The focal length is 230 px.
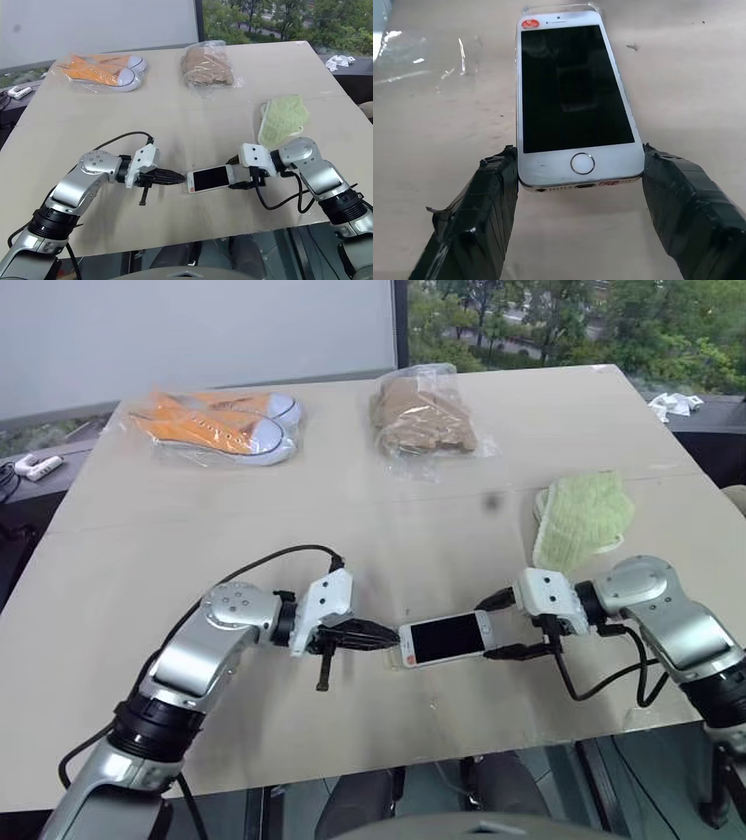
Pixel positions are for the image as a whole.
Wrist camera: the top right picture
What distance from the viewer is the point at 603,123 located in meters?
0.107

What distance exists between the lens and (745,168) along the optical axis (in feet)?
0.400

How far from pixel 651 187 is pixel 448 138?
0.109 meters

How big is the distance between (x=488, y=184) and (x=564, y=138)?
0.044 meters

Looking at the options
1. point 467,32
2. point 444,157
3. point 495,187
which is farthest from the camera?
point 467,32

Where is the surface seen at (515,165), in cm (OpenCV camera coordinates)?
(-1.7, 1.1, 9.5)

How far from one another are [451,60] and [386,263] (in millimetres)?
120

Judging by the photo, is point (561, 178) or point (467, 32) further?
point (467, 32)

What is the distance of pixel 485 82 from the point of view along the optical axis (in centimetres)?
14.5

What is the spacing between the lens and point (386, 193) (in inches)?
4.63

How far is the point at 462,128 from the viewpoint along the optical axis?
0.134 metres

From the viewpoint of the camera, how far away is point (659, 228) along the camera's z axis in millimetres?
81

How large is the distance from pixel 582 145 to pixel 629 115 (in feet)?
0.095

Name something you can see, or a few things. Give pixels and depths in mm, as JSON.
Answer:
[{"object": "home button", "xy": [582, 163], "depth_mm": 97}, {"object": "phone", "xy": [576, 90], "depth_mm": 118}]

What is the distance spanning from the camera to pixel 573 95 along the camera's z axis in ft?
0.382

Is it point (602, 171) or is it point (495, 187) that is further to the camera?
point (602, 171)

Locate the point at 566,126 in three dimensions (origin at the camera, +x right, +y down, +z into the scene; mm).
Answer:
(5, -6, 107)

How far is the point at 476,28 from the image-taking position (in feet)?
0.528
